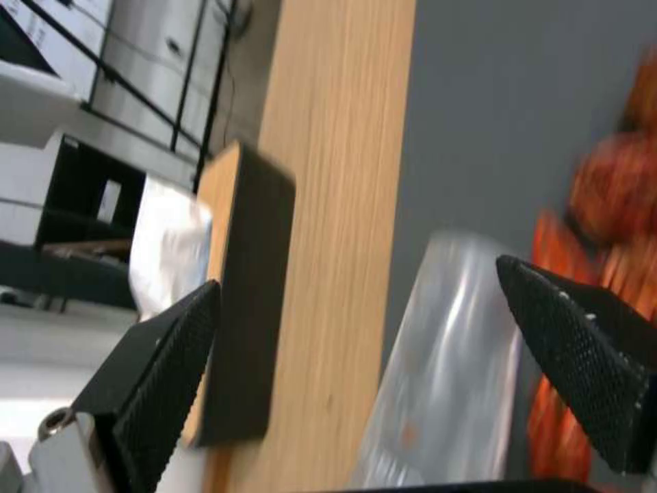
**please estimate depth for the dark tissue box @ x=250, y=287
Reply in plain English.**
In this image, the depth of the dark tissue box @ x=250, y=287 is roughly 35.5 cm.

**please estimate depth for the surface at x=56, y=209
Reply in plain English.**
In this image, the depth of the surface at x=56, y=209 is roughly 184.9 cm.

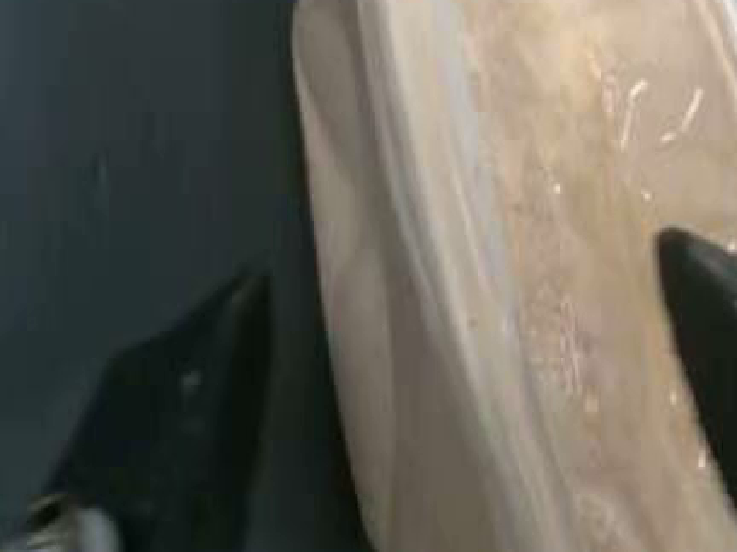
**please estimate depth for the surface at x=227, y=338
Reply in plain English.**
In this image, the depth of the surface at x=227, y=338 is roughly 10.3 cm.

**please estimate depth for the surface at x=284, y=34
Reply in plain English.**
In this image, the depth of the surface at x=284, y=34 is roughly 18.8 cm.

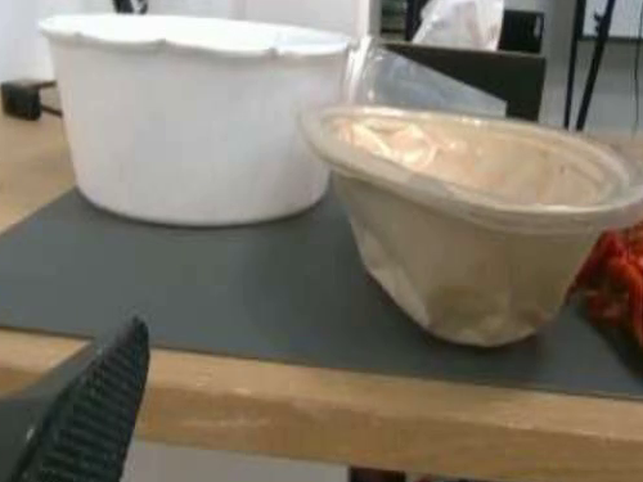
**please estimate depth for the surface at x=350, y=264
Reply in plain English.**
In this image, the depth of the surface at x=350, y=264 is roughly 38.7 cm.

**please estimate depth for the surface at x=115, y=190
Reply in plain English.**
In this image, the depth of the surface at x=115, y=190 is roughly 42.1 cm.

